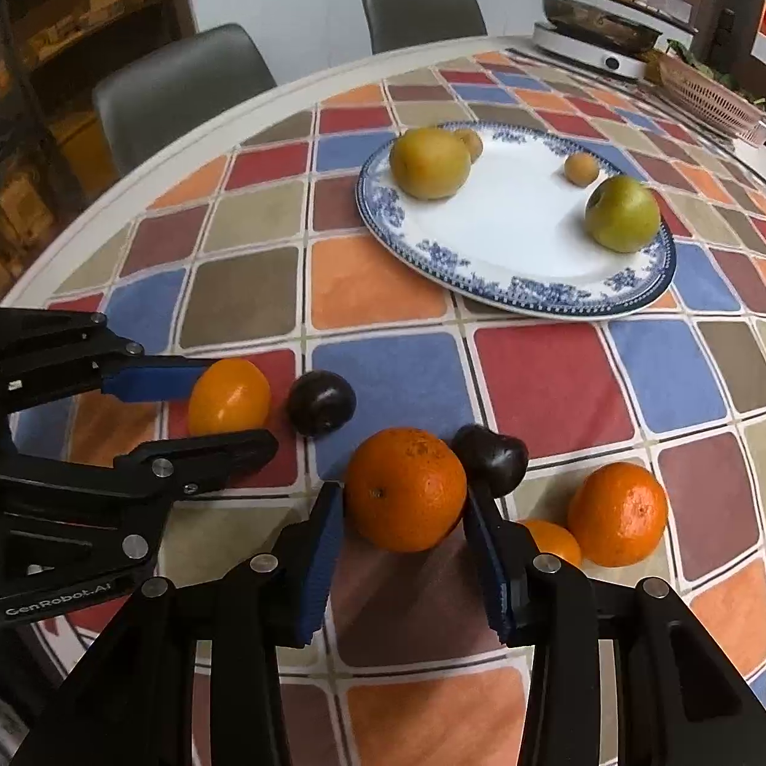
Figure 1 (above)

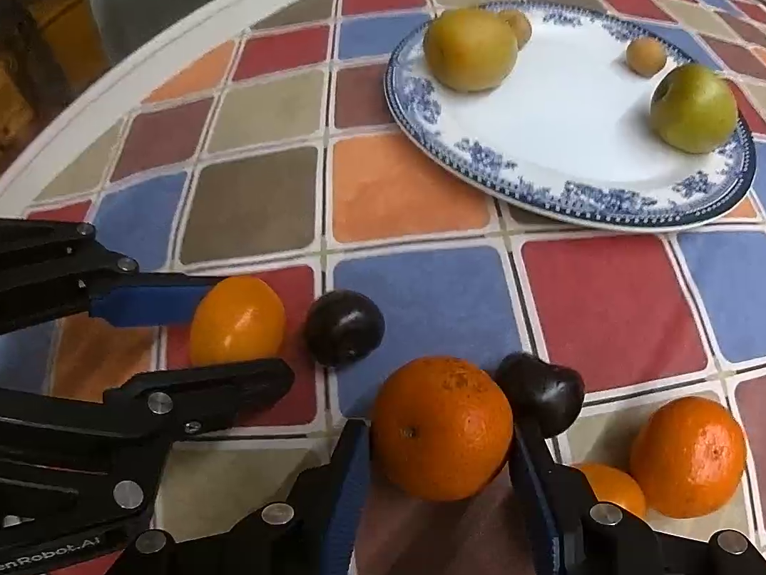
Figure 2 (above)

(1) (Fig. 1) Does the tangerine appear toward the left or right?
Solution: left
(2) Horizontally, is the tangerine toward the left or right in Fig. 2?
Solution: left
